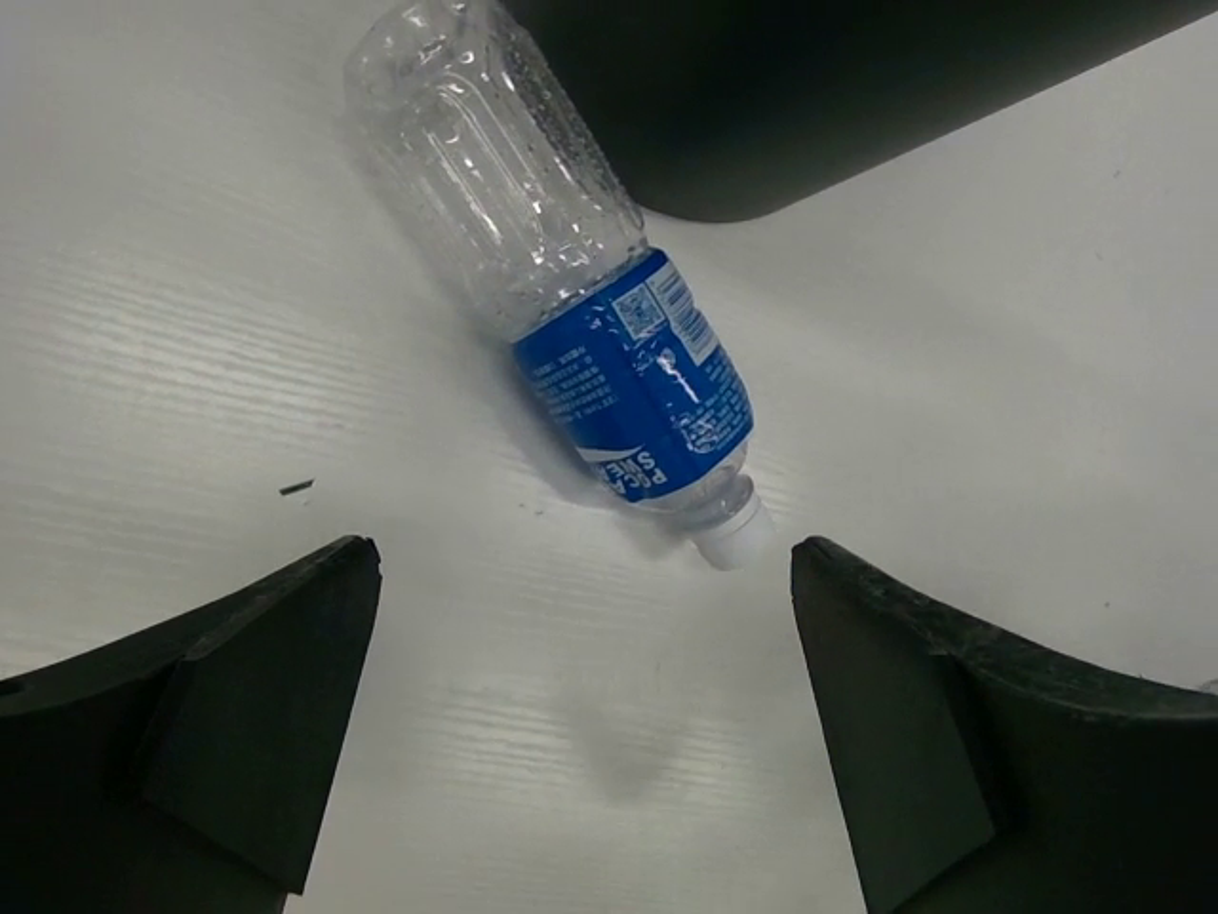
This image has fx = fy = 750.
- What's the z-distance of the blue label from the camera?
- 0.234 m.
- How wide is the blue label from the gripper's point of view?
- 0.059 m.
